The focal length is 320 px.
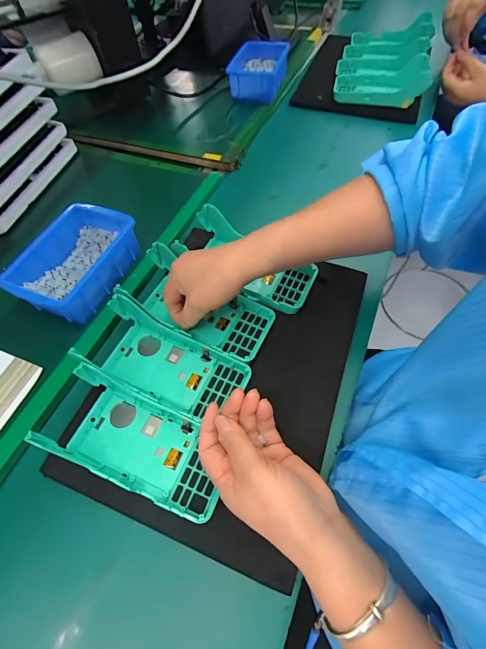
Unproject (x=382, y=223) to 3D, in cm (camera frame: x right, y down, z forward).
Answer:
(12.6, -9.1, 28.5)

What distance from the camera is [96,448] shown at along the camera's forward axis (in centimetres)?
30.8

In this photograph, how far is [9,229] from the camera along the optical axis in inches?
18.75

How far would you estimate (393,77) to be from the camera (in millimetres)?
640

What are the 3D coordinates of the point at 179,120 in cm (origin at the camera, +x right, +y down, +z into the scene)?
(-13.4, -42.8, 66.7)

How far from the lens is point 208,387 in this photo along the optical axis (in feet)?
1.118

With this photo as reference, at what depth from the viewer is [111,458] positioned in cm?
30.2

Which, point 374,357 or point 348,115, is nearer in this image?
point 374,357

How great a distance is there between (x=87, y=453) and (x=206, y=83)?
88.2cm

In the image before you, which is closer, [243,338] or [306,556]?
[306,556]

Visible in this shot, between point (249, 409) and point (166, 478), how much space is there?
10.6 cm

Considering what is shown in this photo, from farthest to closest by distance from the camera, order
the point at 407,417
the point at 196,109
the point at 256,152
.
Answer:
the point at 196,109 > the point at 256,152 > the point at 407,417

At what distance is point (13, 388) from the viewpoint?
1.129 ft

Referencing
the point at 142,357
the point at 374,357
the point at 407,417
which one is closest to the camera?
the point at 407,417

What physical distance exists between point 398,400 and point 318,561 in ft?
0.469

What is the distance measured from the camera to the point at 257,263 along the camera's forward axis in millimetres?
298

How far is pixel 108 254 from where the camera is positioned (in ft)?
1.247

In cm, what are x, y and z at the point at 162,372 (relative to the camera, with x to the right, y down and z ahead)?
(-8.9, 5.3, 34.7)

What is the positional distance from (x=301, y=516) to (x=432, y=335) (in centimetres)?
17.1

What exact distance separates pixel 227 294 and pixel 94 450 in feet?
0.653

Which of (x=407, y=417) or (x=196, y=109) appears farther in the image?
(x=196, y=109)

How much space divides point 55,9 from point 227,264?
26.43 inches

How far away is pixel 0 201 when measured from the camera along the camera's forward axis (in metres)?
0.461
